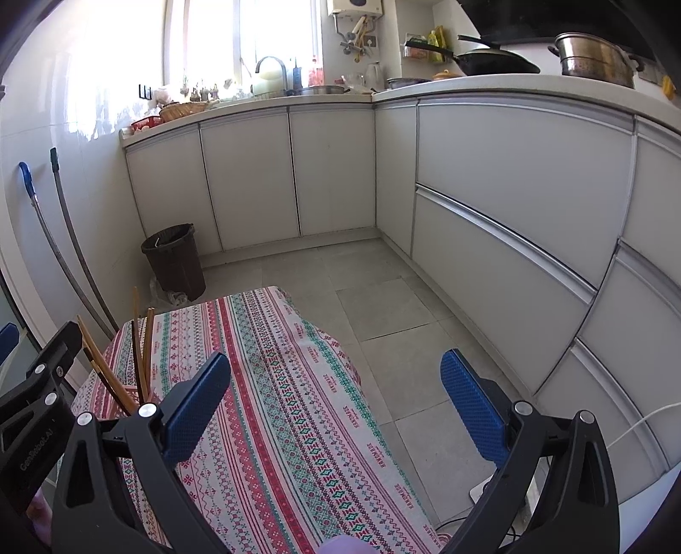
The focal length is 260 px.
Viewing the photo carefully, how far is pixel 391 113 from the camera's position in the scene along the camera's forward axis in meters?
0.913

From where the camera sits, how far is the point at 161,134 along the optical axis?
84.8cm

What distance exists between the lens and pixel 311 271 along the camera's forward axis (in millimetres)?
1205

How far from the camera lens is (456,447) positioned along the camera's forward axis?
19.42 inches

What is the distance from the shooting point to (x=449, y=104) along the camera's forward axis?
58.0cm

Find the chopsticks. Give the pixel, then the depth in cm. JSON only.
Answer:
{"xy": [138, 353], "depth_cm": 25.7}

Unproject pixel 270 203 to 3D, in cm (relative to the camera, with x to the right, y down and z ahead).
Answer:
(-30.9, -37.2, 118.3)

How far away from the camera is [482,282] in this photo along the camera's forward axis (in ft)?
2.187

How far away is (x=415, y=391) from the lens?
653 millimetres

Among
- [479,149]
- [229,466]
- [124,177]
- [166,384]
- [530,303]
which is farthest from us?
[124,177]

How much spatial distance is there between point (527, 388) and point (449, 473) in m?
0.296

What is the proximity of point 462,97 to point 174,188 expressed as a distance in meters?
1.200

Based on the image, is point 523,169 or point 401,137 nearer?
point 523,169

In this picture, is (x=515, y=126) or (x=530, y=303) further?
(x=530, y=303)

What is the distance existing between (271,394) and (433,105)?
34.76 inches

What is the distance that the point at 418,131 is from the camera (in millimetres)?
783

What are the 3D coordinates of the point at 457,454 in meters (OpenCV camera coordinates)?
(0.291, 0.413, 0.478)

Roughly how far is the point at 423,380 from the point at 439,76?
1363mm
